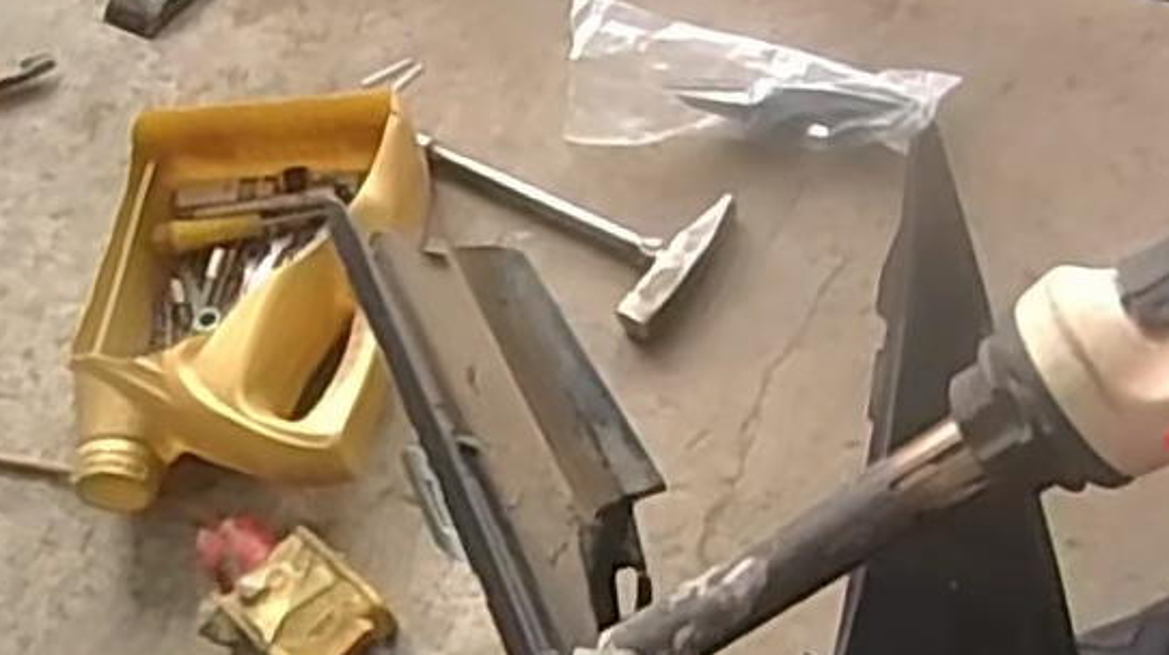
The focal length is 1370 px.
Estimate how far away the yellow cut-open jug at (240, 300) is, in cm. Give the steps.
Edge pixels: (270, 98), (270, 486)
Actual size: about 26.8 cm
Apparent size = 486 - 98 = 388 px
Depth = focal length * actual size / apparent size = 1370 * 26.8 / 388 = 94.6 cm
